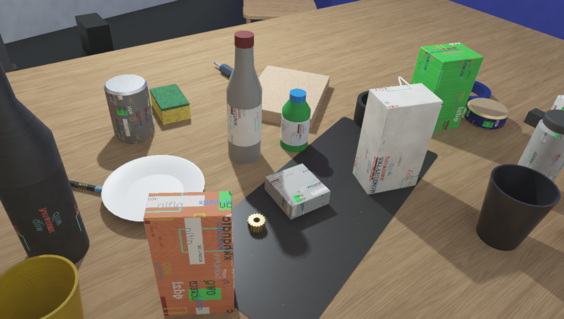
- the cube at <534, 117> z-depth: 90.6 cm.
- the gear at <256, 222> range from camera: 62.9 cm.
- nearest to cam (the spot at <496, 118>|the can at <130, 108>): The can at <130, 108>.
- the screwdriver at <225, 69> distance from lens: 101.1 cm.
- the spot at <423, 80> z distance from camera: 83.1 cm.
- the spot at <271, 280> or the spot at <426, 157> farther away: The spot at <426, 157>.
